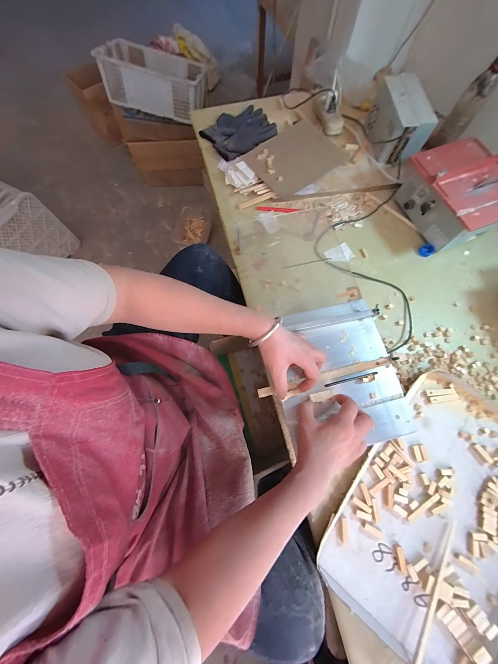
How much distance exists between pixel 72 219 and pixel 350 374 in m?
1.81

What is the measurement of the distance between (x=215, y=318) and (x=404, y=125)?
0.72 metres

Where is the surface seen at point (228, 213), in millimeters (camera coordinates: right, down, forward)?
(-57, -333, 643)

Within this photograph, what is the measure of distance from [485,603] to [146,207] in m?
1.97

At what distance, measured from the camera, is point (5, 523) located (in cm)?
15.8

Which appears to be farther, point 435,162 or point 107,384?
point 435,162

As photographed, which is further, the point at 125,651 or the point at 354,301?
the point at 354,301

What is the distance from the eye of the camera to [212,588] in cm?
24.6

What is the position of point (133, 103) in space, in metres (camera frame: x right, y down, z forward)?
(-0.491, -0.968, 0.966)

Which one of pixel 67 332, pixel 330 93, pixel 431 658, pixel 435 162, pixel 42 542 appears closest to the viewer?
pixel 42 542

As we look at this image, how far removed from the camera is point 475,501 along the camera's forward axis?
441 mm

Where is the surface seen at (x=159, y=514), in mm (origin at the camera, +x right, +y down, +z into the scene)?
(-146, 299, 373)

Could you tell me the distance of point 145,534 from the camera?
36.4 centimetres

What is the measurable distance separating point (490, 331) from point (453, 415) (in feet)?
0.80

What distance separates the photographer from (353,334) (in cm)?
45.6

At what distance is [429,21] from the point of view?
67.7 centimetres

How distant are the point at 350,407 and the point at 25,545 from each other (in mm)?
376

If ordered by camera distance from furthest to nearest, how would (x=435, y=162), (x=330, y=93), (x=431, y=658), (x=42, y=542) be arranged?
(x=330, y=93) → (x=435, y=162) → (x=431, y=658) → (x=42, y=542)

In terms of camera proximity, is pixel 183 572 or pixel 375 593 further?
pixel 375 593

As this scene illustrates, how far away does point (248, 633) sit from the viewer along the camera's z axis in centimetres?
30.8

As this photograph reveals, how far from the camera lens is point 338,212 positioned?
638 millimetres

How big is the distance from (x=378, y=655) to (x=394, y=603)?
81 millimetres

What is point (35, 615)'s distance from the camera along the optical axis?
0.15 metres
